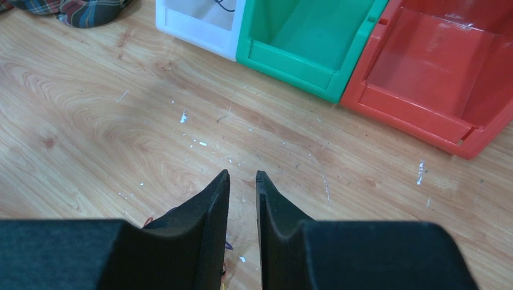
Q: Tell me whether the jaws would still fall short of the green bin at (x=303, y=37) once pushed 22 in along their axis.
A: No
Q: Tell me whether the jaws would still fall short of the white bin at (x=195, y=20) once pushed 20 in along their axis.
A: No
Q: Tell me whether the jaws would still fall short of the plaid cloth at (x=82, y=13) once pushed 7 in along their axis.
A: Yes
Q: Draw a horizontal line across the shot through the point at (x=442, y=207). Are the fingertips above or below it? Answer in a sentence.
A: The fingertips appear above the point at (x=442, y=207) in the shot.
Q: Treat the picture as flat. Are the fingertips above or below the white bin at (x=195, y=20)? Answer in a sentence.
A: The fingertips appear below the white bin at (x=195, y=20) in the picture.
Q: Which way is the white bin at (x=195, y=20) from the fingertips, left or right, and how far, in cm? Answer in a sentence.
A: Taken left-right from the claw, the white bin at (x=195, y=20) is located 6.2 cm to the left.
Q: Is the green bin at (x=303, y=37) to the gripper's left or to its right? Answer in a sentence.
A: Compared with the jaws, the green bin at (x=303, y=37) is off to the right.
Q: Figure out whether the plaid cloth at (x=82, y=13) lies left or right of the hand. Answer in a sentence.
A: To line up with the plaid cloth at (x=82, y=13), the gripper must shift left.
